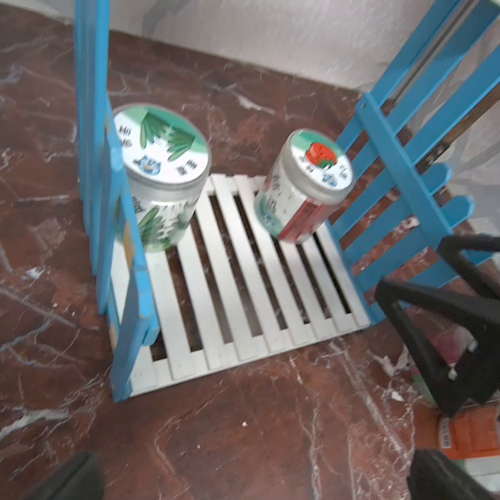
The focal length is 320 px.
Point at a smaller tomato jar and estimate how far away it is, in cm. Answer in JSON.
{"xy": [310, 182], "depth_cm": 31.4}
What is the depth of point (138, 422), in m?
0.26
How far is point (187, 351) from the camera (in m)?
0.28
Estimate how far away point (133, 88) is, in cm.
42.1
